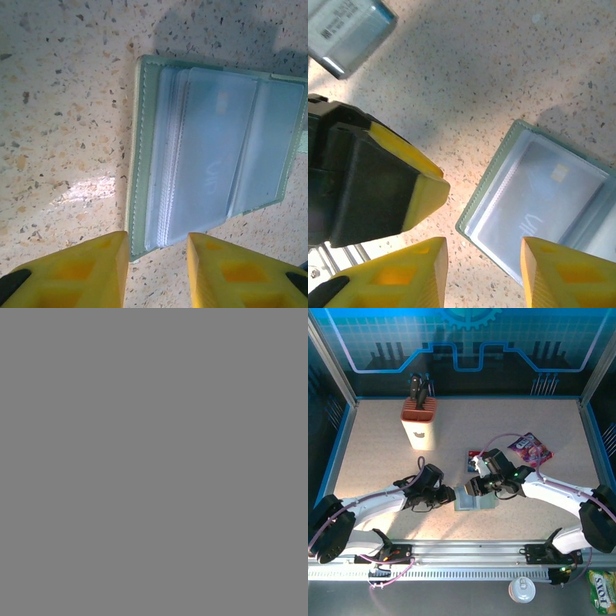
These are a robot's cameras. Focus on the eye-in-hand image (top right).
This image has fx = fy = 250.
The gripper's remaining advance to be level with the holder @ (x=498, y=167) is 0.100 m.
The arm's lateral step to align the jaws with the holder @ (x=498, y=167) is 0.012 m to the right.
